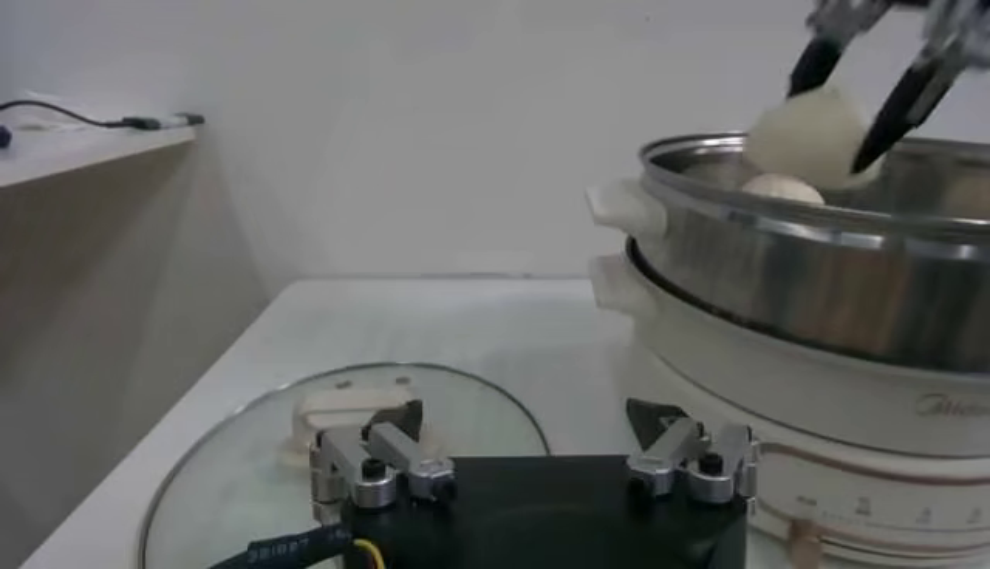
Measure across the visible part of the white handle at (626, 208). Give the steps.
Real size ~ 4.7 cm
Endpoints: (590, 208), (664, 208)
Apparent size = 664 - 590 = 74 px
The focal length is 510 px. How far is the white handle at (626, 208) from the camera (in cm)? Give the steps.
Depth = focal length * real size / apparent size = 510 * 4.7 / 74 = 32.4 cm
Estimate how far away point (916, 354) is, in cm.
24.0
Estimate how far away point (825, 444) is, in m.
0.28
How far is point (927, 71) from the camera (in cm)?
25.3
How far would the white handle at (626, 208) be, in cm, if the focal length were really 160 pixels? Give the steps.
Depth = focal length * real size / apparent size = 160 * 4.7 / 74 = 10.2 cm
